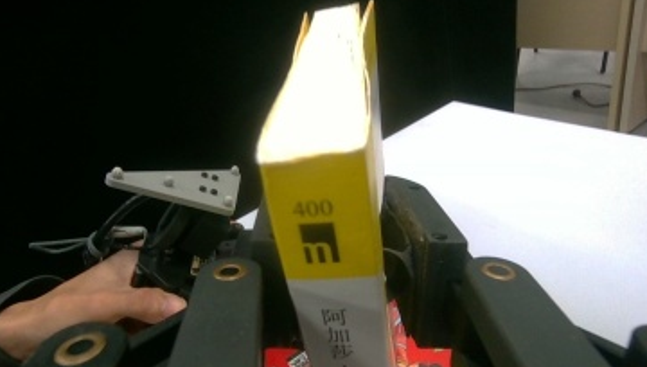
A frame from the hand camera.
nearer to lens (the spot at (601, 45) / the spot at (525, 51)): The spot at (601, 45)
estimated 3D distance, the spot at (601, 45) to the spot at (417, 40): 0.65 m
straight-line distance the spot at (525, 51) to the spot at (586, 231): 2.64 m
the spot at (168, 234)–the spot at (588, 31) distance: 1.72 m
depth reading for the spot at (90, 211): 1.06 m
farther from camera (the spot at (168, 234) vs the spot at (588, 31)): The spot at (588, 31)
